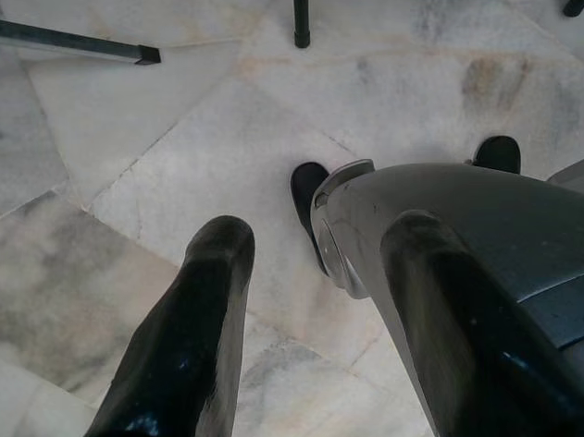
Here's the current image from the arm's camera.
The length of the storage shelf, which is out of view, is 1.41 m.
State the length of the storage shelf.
1.41 m
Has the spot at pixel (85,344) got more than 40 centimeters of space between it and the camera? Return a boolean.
True
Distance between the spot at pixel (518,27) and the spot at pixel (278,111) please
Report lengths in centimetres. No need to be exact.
The distance from the spot at pixel (518,27) to the spot at pixel (278,111) is 39 centimeters.
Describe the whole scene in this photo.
The camera looks down at a floor of pale, veined stone tiles with some darker patches. Two dark, glossy gripper fingers reach in from the bottom, and a large rounded grey body fills much of the right side. Two black rounded shapes like shoe tips show beside that body, and thin dark legs stand along the top edge.
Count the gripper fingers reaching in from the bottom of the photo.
Two
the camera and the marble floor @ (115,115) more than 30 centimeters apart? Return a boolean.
True
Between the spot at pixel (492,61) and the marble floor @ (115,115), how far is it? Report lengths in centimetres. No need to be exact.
The distance from the marble floor @ (115,115) to the spot at pixel (492,61) is 58 centimeters.
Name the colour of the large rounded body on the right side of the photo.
Grey
